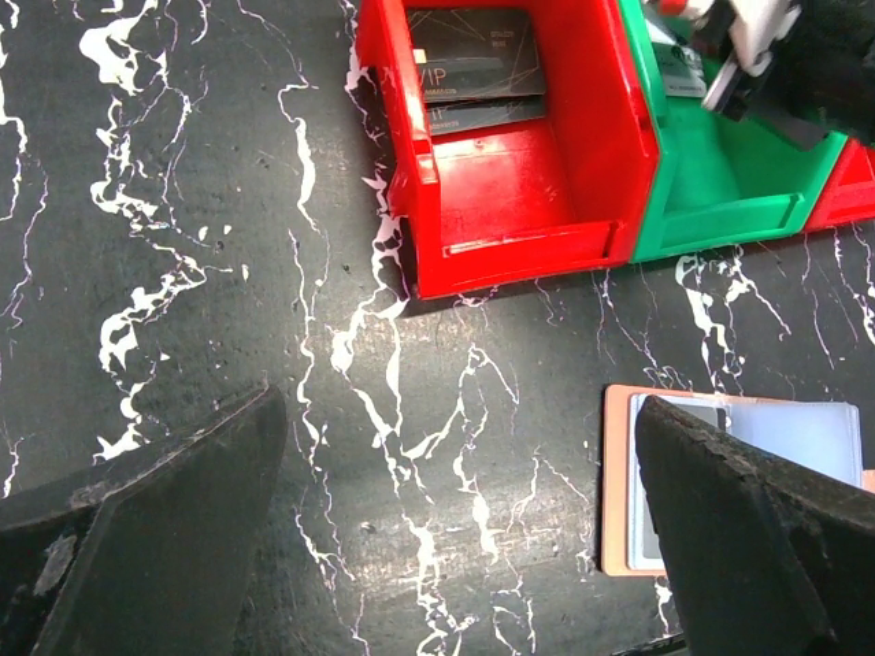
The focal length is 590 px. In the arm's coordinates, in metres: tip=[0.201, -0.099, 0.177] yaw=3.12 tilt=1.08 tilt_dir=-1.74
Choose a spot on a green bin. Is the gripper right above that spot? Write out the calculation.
Green bin: pixel (725, 177)
Where the gripper would land: (375, 422)
Error right in the image ~ 0.223 m
Error up in the image ~ 0.160 m
Image right, in the arm's axes = (cos(yaw), sin(yaw)) = (cos(3.12), sin(3.12)) = (-1.000, 0.022)
Image up, in the arm's axes = (-sin(yaw), cos(yaw)) = (-0.022, -1.000)
Move = error right * image right + error up * image up = 0.223 * (-1.000, 0.022) + 0.160 * (-0.022, -1.000) = (-0.227, -0.155) m
New position = tip + move = (0.201, -0.099) + (-0.227, -0.155) = (-0.026, -0.254) m
Length of the move = sqrt((-0.227)**2 + (-0.155)**2) = 0.275 m
Lined up (within 0.02 m)? 0.275 >= 0.02, so no
